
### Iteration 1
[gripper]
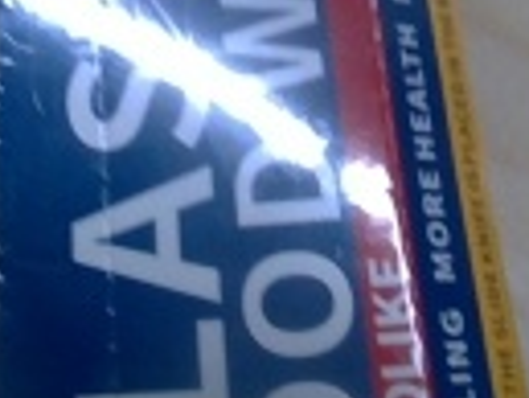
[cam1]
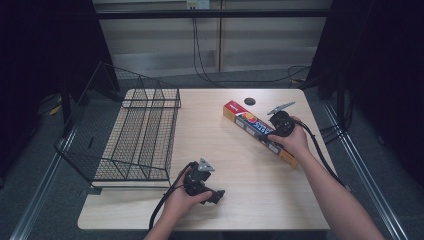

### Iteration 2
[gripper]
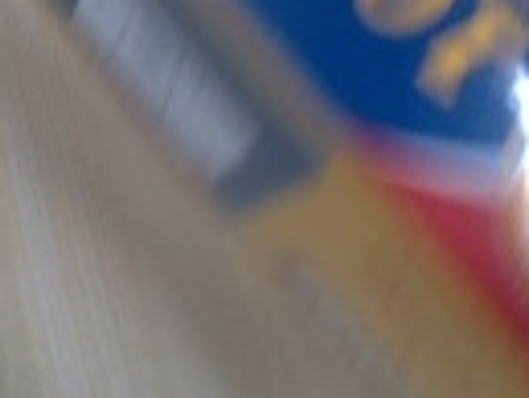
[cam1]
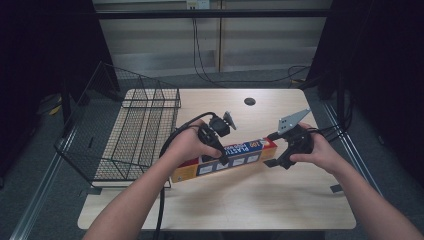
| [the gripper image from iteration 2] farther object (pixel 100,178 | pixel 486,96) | Pixel 100,178. |
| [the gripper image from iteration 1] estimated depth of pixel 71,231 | 3.3 in. |
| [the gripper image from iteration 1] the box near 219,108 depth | 3.5 in. |
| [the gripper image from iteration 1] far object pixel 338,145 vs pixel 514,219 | Pixel 514,219. |
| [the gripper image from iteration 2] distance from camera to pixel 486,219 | 5.6 in. |
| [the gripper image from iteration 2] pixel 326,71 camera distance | 5.4 in. |
